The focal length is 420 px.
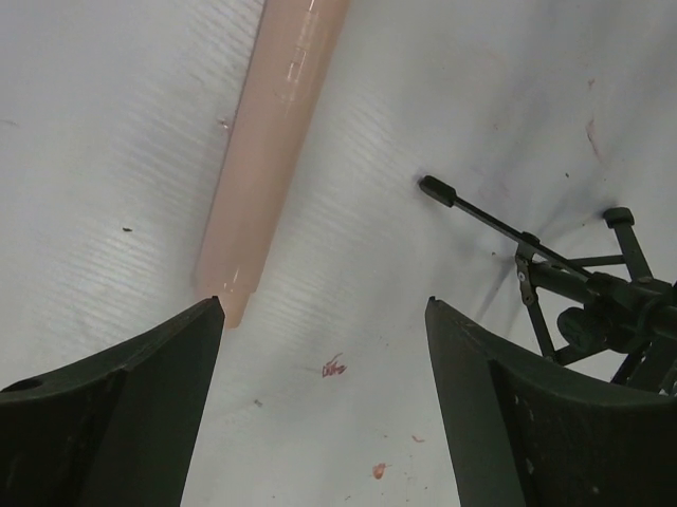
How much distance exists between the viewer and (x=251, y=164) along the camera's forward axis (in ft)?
0.61

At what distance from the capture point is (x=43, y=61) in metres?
0.18

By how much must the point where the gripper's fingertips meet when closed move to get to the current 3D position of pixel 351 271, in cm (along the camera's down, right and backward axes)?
(-1.1, 1.3, -9.7)

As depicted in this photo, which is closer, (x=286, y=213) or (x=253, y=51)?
(x=253, y=51)

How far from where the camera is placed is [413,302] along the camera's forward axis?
0.870ft

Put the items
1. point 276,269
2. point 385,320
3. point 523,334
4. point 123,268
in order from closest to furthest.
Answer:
1. point 123,268
2. point 276,269
3. point 385,320
4. point 523,334

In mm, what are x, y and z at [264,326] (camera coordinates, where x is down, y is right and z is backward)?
(39, -44, -238)

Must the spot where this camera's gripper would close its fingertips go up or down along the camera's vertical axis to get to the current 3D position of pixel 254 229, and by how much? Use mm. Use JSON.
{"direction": "up", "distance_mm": 32}

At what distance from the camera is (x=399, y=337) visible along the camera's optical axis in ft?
0.88

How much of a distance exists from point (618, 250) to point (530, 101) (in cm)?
14.1

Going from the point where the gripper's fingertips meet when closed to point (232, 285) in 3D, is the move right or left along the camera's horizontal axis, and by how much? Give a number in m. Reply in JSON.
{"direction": "left", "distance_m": 0.046}

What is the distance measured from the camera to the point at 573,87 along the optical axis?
264mm

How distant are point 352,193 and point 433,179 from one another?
4.7cm

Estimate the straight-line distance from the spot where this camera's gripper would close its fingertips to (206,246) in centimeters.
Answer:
7.9

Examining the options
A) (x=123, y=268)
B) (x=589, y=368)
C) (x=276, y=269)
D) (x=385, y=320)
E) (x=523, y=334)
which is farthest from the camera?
(x=589, y=368)

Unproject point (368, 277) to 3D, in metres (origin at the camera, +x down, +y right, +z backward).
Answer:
(0.011, 0.017, -0.251)

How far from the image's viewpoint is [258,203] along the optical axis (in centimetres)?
19.3

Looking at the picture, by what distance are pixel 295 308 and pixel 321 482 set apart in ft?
0.42

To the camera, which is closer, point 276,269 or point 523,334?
point 276,269

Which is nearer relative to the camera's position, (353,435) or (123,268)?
(123,268)

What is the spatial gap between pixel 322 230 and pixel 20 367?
0.548ft

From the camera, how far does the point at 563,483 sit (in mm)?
63

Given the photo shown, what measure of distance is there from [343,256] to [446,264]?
0.232 ft

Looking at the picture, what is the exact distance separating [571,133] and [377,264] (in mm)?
158

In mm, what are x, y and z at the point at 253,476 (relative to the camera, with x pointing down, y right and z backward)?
(138, -56, -260)

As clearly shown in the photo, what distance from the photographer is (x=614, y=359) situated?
1.115 feet

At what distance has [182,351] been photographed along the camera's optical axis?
0.12 m
